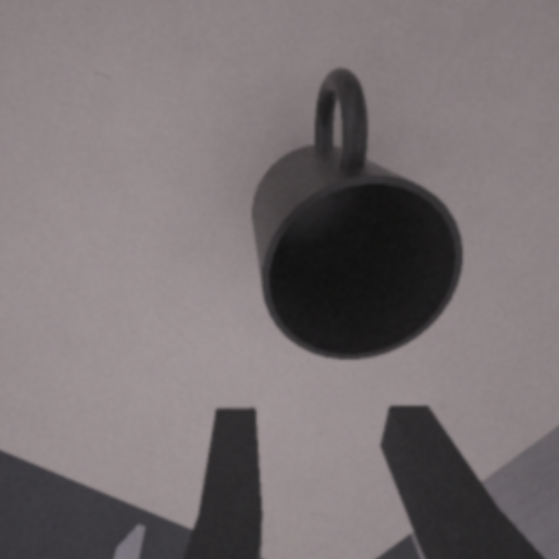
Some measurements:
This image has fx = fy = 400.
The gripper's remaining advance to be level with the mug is 16.9cm.
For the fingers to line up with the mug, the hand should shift 5.4cm to the right.
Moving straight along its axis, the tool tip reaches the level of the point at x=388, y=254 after 13.5cm.
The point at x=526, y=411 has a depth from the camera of 33.0cm.
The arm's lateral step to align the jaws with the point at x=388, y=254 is 6.5cm to the right.
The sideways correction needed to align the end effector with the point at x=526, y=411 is 21.7cm to the right.
